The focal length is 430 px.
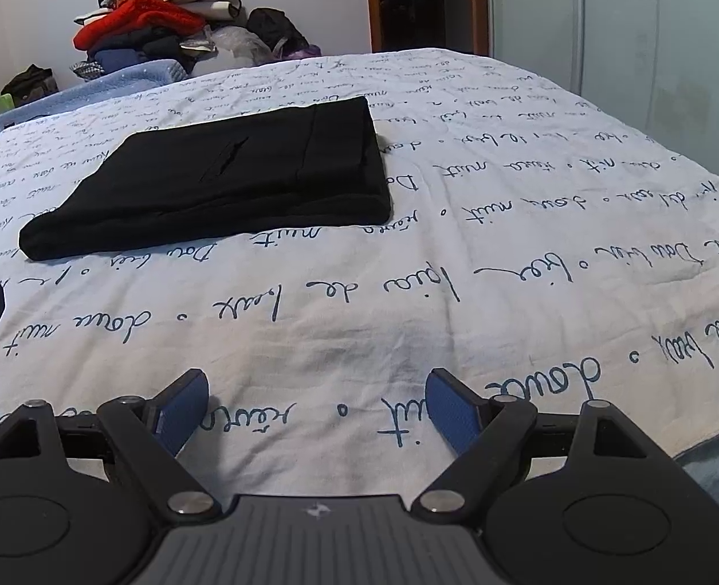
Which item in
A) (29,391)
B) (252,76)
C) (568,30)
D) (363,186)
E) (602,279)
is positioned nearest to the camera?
(29,391)

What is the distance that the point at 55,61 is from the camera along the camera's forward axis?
2130mm

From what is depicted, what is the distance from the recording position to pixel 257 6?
2236mm

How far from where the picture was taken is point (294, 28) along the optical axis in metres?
2.265

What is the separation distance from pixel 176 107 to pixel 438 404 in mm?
665

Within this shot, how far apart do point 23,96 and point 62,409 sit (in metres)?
3.298

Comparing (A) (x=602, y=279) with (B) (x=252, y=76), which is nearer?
(A) (x=602, y=279)

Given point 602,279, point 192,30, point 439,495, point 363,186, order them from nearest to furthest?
point 439,495 → point 602,279 → point 363,186 → point 192,30

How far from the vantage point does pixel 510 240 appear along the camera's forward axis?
0.236 metres

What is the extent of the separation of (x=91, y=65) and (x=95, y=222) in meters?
2.287

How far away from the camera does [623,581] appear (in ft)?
0.126

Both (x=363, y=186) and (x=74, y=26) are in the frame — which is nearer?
(x=363, y=186)

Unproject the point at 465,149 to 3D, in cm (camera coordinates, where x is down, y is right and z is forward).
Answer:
(-12.4, 9.5, 35.6)

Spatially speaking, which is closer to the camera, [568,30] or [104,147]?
[104,147]

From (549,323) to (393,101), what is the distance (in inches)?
15.79

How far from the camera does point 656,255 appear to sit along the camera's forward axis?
215 mm

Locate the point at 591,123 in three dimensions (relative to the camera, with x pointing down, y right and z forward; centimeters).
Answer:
(-17.9, 25.8, 39.4)

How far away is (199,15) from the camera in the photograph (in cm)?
196.4

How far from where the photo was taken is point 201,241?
0.267 m

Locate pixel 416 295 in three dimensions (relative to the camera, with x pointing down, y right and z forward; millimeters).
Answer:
(1, 28, 205)

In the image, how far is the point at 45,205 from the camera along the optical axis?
355 millimetres

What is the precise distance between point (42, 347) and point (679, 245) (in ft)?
1.272

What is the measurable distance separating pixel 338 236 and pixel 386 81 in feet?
1.425
